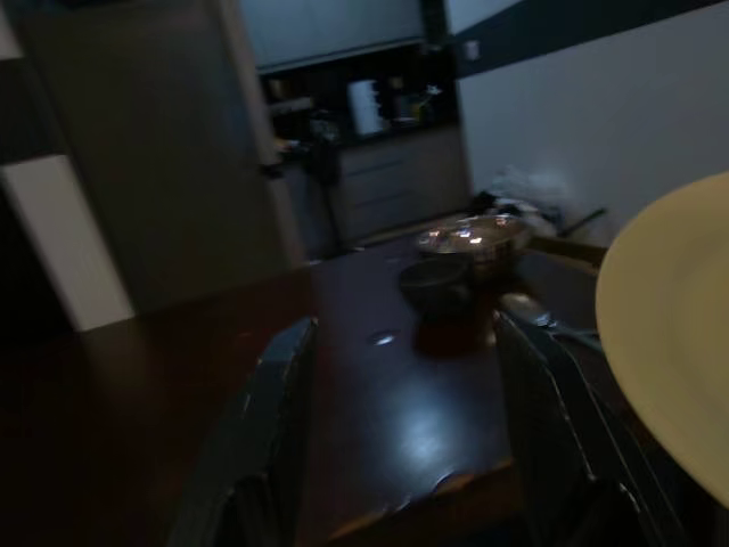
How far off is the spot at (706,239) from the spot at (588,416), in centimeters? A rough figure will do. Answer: 18 centimeters
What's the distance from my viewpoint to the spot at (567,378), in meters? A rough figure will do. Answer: 0.08 meters
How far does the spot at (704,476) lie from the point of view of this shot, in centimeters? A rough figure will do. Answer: 12 centimeters
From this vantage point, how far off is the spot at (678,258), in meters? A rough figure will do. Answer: 0.20 meters
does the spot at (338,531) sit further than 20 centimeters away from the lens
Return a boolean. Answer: True
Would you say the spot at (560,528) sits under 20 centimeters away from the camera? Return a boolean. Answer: True
